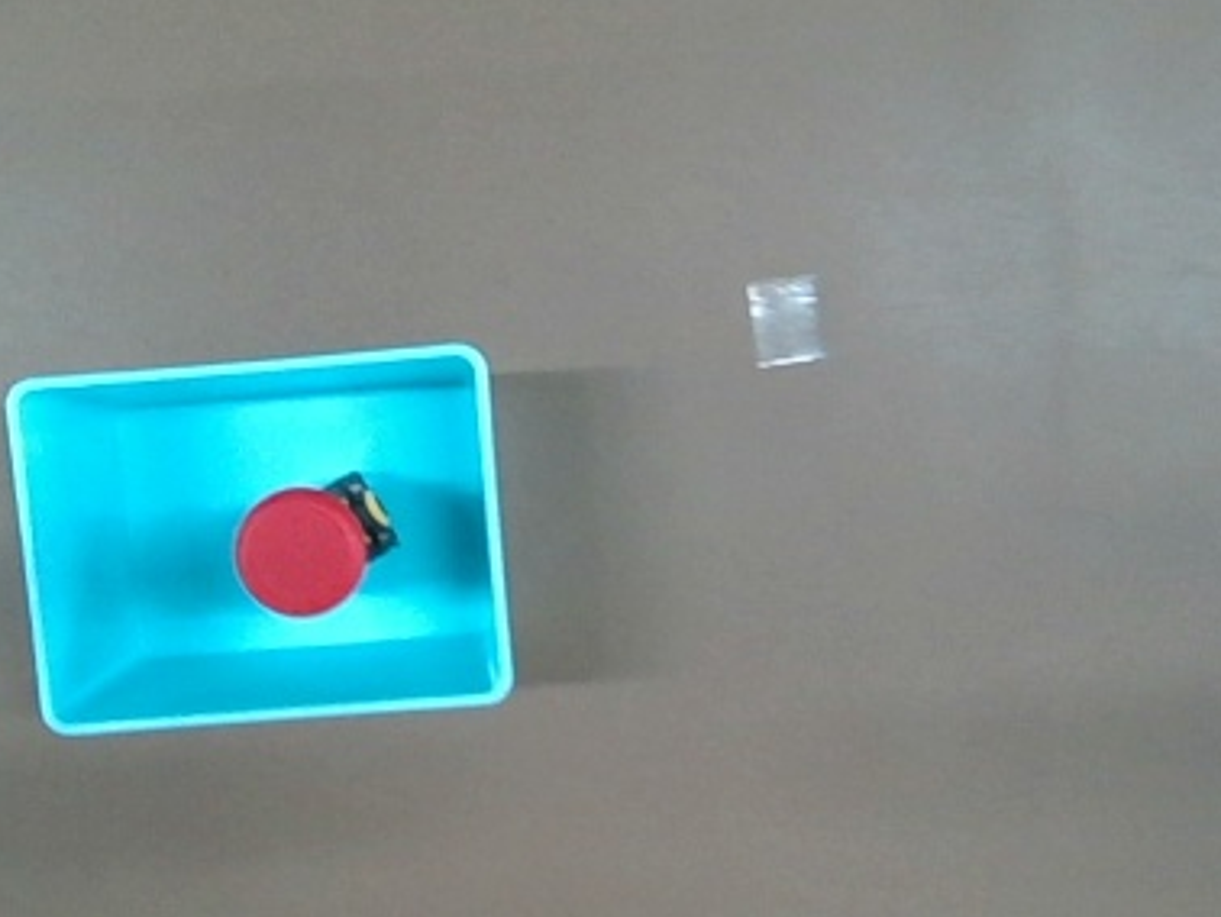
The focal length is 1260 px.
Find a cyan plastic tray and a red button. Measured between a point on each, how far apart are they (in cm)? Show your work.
Cyan plastic tray: at (146, 463), depth ≈ 44.0 cm
Red button: at (305, 537), depth ≈ 36.6 cm
Gap in the image plane ≈ 7.3 cm
Depth gap = 44.0 - 36.6 = 7.4 cm
Distance = √(gap in the image plane² + depth gap²) = √(7.3² + 7.4²) = 10.4 cm
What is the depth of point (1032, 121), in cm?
42.8
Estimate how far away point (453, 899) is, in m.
0.455
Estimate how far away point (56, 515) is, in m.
0.387
